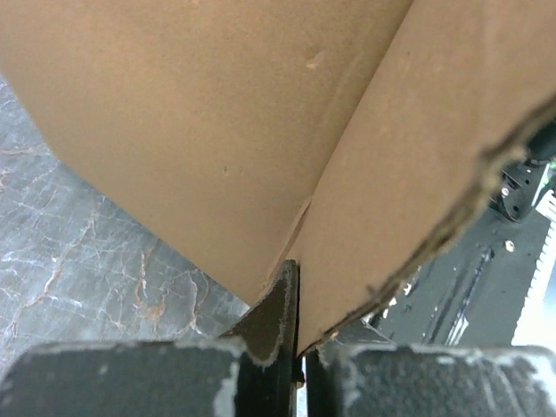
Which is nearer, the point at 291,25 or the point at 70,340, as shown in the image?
the point at 291,25

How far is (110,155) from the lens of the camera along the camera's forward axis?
0.187 m

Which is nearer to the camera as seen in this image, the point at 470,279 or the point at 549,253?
the point at 470,279

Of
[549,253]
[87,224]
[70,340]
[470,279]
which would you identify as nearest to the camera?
[70,340]

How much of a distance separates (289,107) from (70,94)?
10.8 cm

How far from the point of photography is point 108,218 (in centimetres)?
29.1

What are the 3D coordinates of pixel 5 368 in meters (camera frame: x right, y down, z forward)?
(-0.166, 0.098, 0.248)

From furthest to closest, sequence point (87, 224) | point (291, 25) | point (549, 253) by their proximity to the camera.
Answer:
point (549, 253)
point (87, 224)
point (291, 25)

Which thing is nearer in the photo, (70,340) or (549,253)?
(70,340)

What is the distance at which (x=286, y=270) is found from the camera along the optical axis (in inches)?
4.75

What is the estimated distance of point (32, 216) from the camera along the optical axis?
282mm

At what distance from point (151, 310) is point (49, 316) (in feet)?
0.206

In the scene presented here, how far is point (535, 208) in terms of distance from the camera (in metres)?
0.376

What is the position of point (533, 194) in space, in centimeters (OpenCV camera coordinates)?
(26.5, -1.4, 37.7)

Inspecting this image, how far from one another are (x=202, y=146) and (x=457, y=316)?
0.280 m

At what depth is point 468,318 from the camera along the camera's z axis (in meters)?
0.319

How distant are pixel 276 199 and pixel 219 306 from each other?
0.172m

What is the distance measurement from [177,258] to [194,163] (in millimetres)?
158

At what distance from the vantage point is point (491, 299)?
32.9 centimetres

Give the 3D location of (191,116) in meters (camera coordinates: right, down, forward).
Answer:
(-0.028, -0.030, 0.128)

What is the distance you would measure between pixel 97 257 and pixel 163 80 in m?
0.197

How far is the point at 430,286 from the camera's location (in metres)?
0.325

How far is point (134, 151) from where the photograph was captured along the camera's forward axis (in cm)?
17.1
